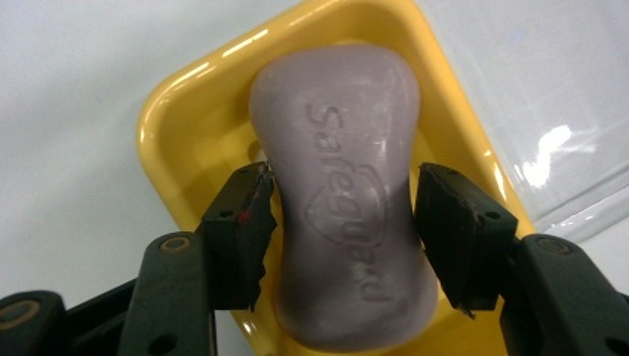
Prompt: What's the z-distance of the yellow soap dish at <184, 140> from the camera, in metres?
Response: 0.103 metres

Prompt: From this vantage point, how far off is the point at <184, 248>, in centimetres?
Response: 6.6 centimetres

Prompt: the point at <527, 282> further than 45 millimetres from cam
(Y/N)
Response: Y

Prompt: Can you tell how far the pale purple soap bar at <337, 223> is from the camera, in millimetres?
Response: 82 millimetres

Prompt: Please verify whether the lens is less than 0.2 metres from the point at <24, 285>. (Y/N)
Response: Y

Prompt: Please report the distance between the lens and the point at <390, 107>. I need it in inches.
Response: 3.1 inches

